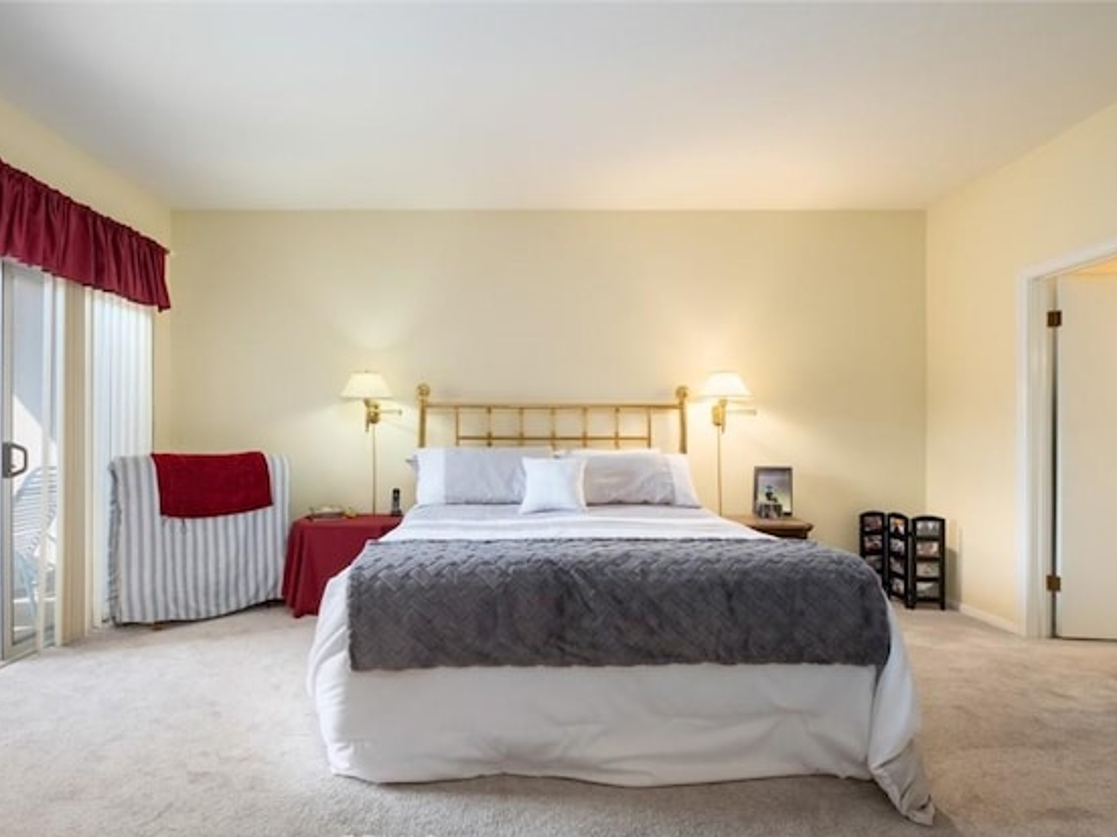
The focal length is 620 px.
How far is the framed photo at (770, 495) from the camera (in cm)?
410.9
